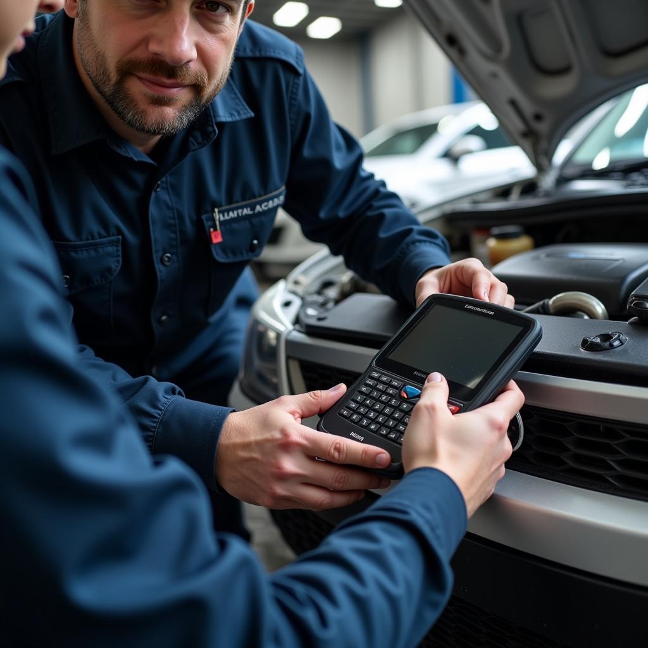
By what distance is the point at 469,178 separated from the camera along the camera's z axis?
11.3 feet

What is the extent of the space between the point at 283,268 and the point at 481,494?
3.36 metres

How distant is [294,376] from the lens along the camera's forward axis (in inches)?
46.9

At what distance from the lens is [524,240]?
58.9 inches

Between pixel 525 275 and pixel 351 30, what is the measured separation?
10.1 m

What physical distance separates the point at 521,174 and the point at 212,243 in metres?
1.17

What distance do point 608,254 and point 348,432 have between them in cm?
68

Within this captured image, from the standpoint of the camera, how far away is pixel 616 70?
58.3 inches

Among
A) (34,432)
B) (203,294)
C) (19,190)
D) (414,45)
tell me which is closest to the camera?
(34,432)

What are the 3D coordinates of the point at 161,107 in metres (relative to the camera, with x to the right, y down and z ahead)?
(-0.25, -0.33, 0.96)

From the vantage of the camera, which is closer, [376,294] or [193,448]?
[193,448]

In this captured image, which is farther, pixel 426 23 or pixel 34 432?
pixel 426 23

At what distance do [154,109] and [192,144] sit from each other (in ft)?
0.49

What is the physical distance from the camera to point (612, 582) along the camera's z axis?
704 mm

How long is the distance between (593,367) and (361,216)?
0.63 meters

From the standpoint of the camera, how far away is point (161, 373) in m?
1.31

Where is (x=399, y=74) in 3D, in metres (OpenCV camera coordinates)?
(1.13, -3.74, 9.48)

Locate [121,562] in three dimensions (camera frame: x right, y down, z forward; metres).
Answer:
(-0.13, 0.15, 0.40)

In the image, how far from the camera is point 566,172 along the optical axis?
1.86m

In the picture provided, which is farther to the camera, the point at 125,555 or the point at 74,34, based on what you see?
the point at 74,34

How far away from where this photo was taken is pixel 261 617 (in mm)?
432

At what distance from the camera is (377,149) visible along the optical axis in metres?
4.86

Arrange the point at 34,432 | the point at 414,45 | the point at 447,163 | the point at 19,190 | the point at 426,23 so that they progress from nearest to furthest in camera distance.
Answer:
the point at 34,432 → the point at 19,190 → the point at 426,23 → the point at 447,163 → the point at 414,45
